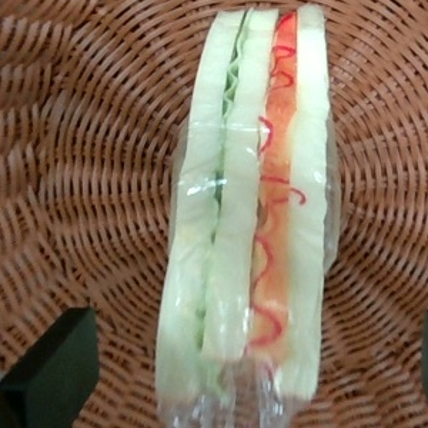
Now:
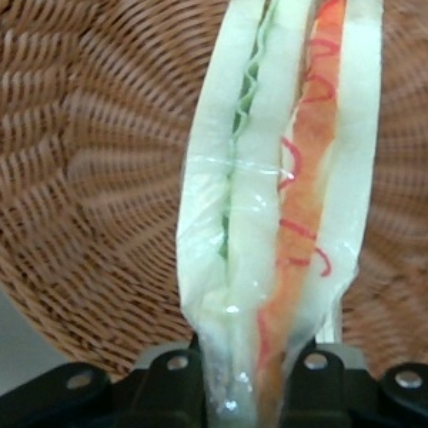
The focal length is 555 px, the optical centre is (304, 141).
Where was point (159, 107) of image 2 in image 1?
[160, 120]
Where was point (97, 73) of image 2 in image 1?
[89, 75]
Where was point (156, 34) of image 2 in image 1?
[164, 35]
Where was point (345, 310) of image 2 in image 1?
[358, 369]
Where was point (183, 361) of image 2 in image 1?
on the gripper
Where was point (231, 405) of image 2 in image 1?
moved
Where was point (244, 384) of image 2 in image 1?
moved
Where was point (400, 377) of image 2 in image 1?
on the gripper
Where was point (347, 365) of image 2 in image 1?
on the gripper
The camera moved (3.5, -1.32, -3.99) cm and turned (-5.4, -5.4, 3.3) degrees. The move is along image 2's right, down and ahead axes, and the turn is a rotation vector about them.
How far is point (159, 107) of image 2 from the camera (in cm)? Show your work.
Match in image 1: (160, 120)
Lens distortion: small
With the camera's turn undone = (160, 120) rotated by (5.4, 5.4, -3.3) degrees = (211, 75)
Shift in x = 211 − 159 = 52 px
Pixels from centre = 211 − 304 = -93 px
Depth = (focal length × move right − pixels from centre × move ahead) / shift = (555 × 3.5 − (-93) × (-3.99)) / 52 = (1942.5 − 371.07) / 52 = 1571.43 / 52 = 30.2 cm
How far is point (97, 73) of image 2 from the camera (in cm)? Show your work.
Match in image 1: (89, 75)
Lens distortion: small
With the camera's turn undone = (89, 75) rotated by (5.4, 5.4, -3.3) degrees = (140, 35)
Shift in x = 140 − 97 = 43 px
Pixels from centre = 140 − 304 = -164 px
Depth = (focal length × move right − pixels from centre × move ahead) / shift = (555 × 3.5 − (-164) × (-3.99)) / 43 = (1942.5 − 654.36) / 43 = 1288.14 / 43 = 30.0 cm
